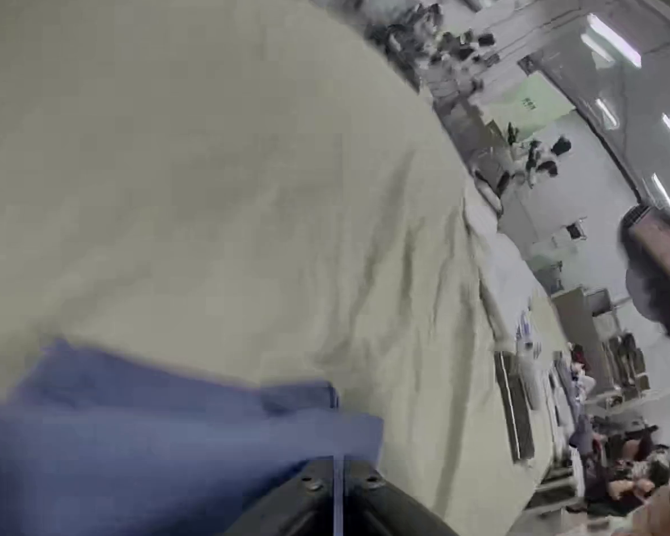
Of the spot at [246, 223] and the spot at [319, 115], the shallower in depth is the spot at [246, 223].
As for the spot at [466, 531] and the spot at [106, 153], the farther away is the spot at [466, 531].
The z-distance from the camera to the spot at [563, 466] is 142.0cm.
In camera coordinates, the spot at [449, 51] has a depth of 349.2cm.
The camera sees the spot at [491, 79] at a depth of 549.8cm.
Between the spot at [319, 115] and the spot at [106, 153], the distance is 22.8cm.
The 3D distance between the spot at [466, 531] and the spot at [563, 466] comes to 204.3cm.
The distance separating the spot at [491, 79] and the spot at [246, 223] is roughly 735.3cm.
